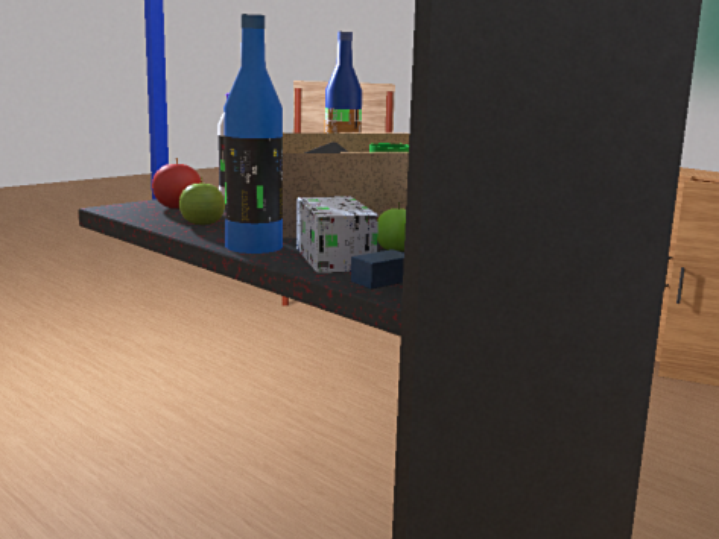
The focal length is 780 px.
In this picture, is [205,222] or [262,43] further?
[205,222]

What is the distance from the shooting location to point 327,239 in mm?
938

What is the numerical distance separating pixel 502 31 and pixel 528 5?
0.053m

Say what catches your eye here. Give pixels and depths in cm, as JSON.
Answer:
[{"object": "bottle", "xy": [253, 151], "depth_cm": 99.6}, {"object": "box", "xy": [377, 269], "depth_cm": 88.6}]

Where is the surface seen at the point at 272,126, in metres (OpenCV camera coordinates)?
(-0.110, -0.182, 0.999)

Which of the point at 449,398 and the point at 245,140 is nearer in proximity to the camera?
the point at 449,398

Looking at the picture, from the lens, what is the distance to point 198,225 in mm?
1186

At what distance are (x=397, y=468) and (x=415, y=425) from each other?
57 mm

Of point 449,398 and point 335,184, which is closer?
point 449,398

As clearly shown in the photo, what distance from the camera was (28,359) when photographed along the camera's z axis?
8.181 ft

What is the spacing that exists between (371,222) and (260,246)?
16.9 centimetres

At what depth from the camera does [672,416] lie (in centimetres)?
220.2

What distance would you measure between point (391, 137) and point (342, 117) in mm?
187

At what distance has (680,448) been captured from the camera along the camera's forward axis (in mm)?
2020

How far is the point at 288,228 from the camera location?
1.122 m

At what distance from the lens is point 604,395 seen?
1.163m

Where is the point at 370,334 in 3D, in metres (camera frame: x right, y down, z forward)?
(0.038, 0.232, 2.788)

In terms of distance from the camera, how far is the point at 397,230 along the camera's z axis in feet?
3.368
